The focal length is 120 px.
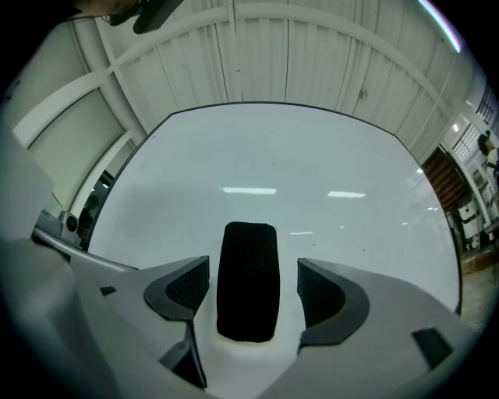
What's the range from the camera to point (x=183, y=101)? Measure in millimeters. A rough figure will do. 945
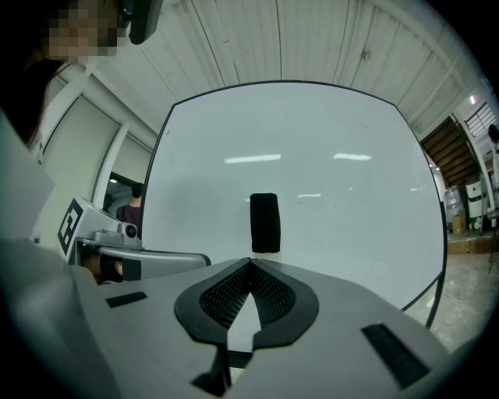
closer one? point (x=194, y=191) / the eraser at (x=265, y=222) eraser at (x=265, y=222)
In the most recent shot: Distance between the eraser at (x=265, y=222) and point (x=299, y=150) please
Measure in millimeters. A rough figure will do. 198
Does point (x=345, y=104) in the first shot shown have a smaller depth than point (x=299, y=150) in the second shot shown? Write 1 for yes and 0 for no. 0
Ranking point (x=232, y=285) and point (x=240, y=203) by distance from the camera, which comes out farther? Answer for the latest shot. point (x=240, y=203)
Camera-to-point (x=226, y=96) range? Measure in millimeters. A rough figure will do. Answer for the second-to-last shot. 965
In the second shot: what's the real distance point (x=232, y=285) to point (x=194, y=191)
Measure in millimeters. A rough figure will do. 270
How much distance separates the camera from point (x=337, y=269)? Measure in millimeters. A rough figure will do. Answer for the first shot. 65
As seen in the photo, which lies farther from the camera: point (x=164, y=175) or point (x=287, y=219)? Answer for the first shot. point (x=164, y=175)
